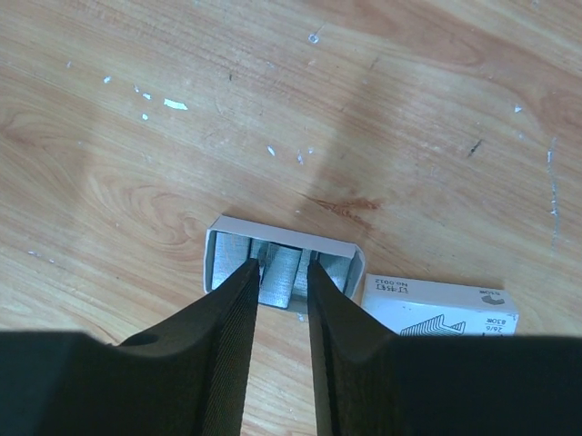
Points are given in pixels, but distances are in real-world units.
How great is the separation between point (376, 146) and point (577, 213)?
7.4cm

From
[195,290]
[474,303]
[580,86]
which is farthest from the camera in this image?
[195,290]

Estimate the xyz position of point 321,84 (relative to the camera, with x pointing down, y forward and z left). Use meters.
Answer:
(-0.045, 0.130, -0.010)

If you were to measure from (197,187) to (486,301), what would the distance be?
11.7cm

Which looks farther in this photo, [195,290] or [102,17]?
[195,290]

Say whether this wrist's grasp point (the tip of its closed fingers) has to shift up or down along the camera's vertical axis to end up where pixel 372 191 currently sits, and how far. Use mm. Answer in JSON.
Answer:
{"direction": "up", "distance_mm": 28}

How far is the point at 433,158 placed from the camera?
0.441ft

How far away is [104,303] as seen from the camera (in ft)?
0.615

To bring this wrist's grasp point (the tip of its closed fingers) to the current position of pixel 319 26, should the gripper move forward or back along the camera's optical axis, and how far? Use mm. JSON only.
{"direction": "back", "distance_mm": 26}

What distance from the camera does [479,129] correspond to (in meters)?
0.128

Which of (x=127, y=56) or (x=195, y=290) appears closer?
(x=127, y=56)

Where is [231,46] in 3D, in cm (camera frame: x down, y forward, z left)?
(-5.7, 13.0, 2.0)

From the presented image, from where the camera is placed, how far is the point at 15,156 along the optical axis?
0.530 ft

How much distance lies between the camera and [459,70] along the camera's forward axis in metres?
0.122

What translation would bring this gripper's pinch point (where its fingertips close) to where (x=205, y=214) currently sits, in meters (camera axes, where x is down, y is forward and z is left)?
(-0.020, 0.009, 0.031)

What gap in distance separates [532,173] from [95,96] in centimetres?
15.8

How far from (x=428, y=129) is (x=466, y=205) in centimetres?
3.1

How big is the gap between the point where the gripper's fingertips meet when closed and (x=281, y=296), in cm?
1.3

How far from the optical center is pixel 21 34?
0.459 ft

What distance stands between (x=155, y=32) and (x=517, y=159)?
13.0cm

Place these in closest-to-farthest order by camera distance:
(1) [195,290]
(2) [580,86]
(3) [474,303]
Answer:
(2) [580,86] < (3) [474,303] < (1) [195,290]

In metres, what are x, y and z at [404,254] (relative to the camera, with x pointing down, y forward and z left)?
(0.014, 0.151, -0.044)

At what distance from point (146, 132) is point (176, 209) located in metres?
0.032

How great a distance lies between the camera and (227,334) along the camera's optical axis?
8.5 centimetres

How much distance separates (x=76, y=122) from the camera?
0.494 ft

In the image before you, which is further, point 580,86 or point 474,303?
point 474,303

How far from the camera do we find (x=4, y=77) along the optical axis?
148 millimetres
